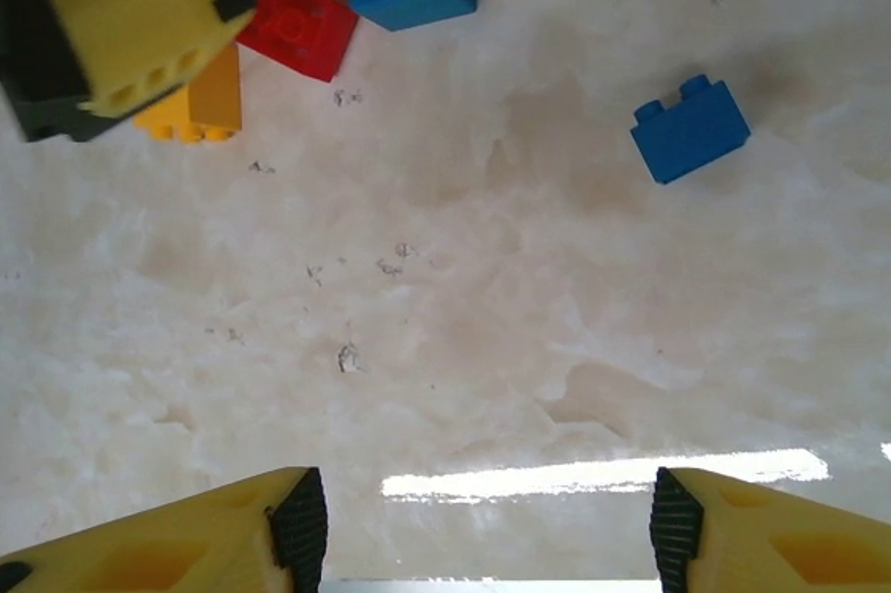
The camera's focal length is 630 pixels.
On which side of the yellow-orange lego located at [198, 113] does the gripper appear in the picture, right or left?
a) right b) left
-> a
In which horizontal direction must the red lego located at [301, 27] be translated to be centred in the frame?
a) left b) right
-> b
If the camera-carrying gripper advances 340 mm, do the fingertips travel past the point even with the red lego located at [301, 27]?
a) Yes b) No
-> a
